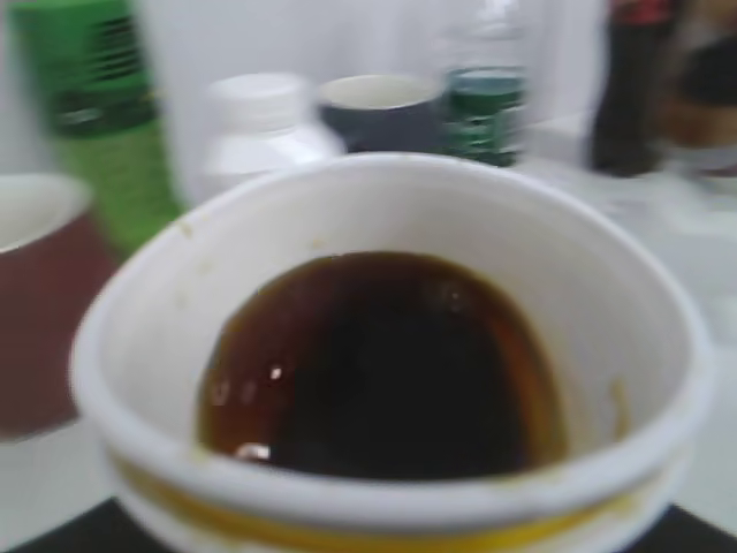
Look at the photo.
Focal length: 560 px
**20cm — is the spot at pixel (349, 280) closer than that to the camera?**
yes

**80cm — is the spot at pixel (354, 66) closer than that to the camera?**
yes

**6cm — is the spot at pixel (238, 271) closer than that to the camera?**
no

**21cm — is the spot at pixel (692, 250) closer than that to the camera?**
no

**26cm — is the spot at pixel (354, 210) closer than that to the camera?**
yes

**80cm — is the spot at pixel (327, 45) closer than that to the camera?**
yes

